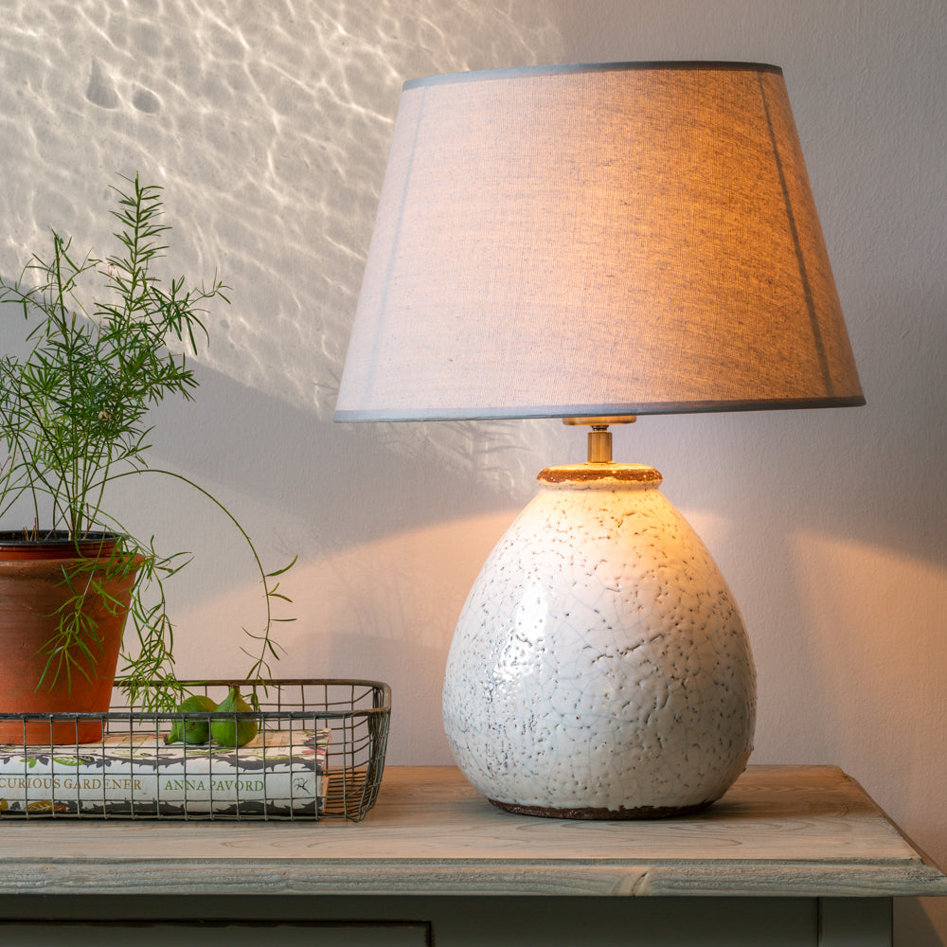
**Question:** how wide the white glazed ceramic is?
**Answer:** About 19.6 cm, judging by the image.

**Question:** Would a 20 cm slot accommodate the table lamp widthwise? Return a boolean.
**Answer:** false

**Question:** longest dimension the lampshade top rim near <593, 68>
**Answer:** Approximately 23.3 cm.

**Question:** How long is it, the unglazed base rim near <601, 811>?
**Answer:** 14.3 cm, roughly.

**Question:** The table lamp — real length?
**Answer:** That's around 46.5 cm.

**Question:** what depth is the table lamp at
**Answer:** I'd say 107.9 cm.

